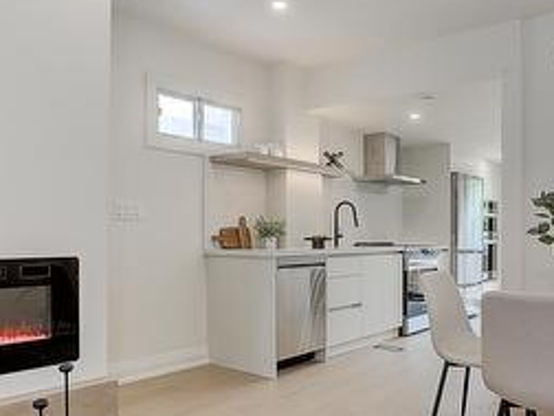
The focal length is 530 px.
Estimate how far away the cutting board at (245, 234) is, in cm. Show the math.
Endpoints: (243, 215), (247, 248)
Physical span: about 28.9 cm
Span in the image = sqrt((247 - 243)^2 + (248 - 215)^2) = 33 px
Distance from the camera = focal length * physical span / span in the image = 530 * 28.9 / 33 = 464.2 cm
